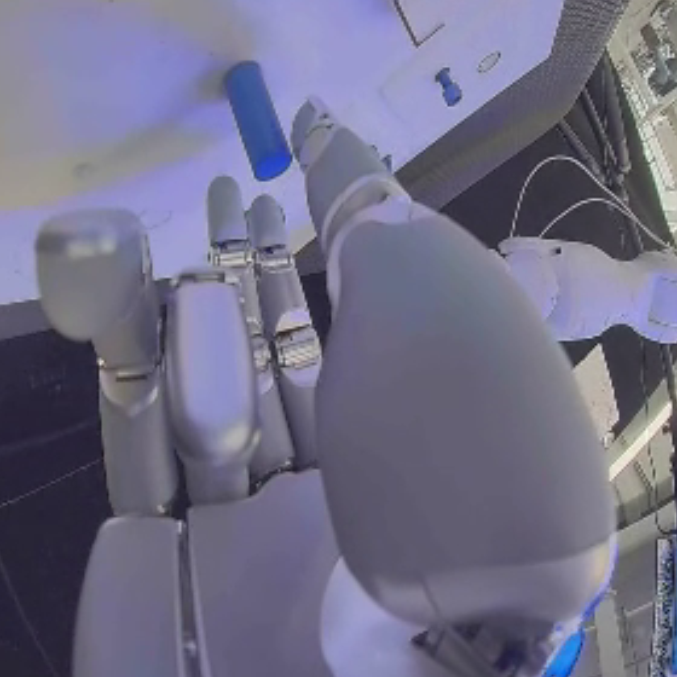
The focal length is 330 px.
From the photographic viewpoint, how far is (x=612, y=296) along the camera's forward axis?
0.355m

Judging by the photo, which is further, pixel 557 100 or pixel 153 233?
pixel 557 100

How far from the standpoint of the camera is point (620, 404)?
93.4cm

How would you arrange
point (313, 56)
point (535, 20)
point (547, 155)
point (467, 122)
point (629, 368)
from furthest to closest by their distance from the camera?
point (629, 368), point (547, 155), point (467, 122), point (535, 20), point (313, 56)

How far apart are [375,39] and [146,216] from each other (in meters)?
0.163

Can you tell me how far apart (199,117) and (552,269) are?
40.0 centimetres

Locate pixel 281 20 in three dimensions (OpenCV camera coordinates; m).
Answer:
(-0.026, -0.105, 0.107)

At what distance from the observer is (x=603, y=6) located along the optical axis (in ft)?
0.579

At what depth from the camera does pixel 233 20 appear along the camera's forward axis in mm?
97

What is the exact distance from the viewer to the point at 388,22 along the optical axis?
13.3cm

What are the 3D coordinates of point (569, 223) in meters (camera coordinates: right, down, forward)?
(0.568, -0.208, 0.651)

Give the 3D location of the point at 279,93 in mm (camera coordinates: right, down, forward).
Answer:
(-33, -102, 148)

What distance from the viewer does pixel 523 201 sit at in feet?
2.182

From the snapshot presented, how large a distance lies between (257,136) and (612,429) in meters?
1.418

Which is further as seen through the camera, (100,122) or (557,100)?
(557,100)

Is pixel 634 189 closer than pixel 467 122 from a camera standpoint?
No

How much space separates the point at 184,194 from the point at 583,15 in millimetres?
375

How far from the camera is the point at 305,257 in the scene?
488mm

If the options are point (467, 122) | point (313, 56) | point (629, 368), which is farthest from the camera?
point (629, 368)

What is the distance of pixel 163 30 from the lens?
85 millimetres

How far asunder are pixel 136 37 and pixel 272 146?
6.2 centimetres

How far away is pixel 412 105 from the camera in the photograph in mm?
216

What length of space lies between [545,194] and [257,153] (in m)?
0.777
